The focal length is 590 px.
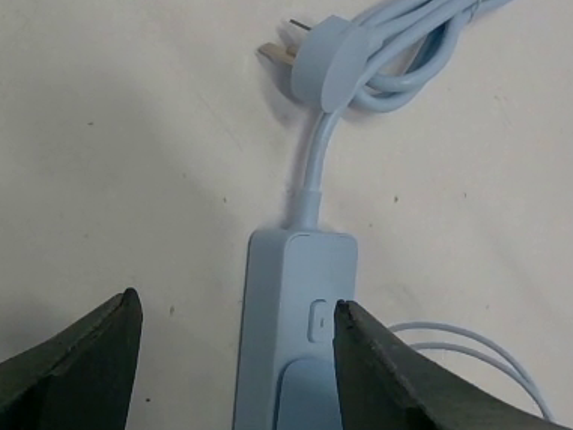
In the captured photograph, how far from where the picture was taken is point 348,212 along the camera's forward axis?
0.300 metres

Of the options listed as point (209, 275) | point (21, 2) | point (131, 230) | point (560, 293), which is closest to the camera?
point (21, 2)

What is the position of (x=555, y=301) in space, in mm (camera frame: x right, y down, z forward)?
(206, 67, 456)

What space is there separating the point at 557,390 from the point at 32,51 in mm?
455

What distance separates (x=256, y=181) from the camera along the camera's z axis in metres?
0.261

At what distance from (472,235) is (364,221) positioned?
101 mm

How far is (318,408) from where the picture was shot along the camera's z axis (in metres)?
0.225

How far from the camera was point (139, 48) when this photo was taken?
22.0 centimetres

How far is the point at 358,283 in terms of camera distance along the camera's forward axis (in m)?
0.310

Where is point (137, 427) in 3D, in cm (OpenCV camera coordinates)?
(-6.1, 8.7, 23.3)

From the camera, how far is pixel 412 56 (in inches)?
11.95

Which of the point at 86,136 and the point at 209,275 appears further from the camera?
the point at 209,275

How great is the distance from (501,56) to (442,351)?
0.614 feet

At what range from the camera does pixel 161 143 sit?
0.229 meters

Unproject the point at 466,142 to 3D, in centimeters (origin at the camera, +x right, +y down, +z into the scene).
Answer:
(10.8, -4.4, 36.1)

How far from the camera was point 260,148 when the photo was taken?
260mm

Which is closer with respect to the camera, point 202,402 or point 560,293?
point 202,402

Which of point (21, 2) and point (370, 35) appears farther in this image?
point (370, 35)

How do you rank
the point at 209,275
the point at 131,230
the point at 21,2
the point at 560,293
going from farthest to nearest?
the point at 560,293 > the point at 209,275 > the point at 131,230 > the point at 21,2

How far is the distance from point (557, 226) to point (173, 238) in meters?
0.324

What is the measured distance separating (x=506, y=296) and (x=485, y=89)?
0.142m

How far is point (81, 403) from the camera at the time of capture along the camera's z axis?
0.099 metres

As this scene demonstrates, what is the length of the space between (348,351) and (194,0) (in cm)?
16.3
